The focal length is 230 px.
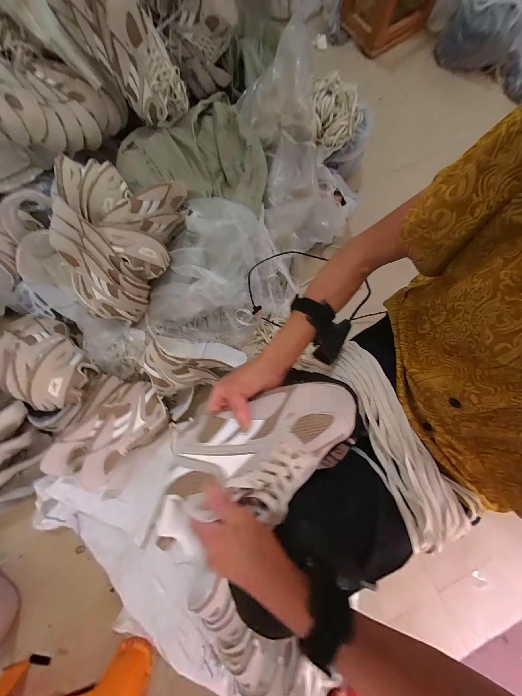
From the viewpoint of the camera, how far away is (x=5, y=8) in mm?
548

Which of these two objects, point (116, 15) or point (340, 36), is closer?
point (116, 15)

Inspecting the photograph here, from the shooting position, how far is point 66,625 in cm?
60.3

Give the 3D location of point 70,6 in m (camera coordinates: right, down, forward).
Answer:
(-0.431, -0.774, 0.519)

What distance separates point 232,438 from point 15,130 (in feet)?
3.349

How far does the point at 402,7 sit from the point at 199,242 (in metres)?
1.339

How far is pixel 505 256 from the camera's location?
0.197 m

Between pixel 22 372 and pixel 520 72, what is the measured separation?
1.920 metres

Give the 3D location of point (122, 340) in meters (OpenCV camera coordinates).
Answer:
(-0.390, -0.021, 0.643)

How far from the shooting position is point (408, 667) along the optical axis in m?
0.165

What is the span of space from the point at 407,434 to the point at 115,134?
117.4 cm

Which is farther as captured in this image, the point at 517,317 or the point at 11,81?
the point at 11,81

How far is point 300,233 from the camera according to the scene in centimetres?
66.5

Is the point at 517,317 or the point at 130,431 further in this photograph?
the point at 130,431

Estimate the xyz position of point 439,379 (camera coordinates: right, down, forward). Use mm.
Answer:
(211, 38, 271)

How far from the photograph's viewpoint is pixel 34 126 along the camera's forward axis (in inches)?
24.87

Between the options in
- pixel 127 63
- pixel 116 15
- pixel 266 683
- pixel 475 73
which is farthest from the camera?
pixel 475 73

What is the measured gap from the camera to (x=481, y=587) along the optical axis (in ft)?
1.964

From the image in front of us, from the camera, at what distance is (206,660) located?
47.3 cm

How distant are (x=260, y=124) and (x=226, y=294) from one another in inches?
20.97

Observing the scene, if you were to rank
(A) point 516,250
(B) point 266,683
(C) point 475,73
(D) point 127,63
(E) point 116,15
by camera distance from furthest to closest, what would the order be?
(C) point 475,73
(D) point 127,63
(E) point 116,15
(B) point 266,683
(A) point 516,250

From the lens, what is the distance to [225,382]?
0.961ft

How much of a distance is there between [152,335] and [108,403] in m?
0.225
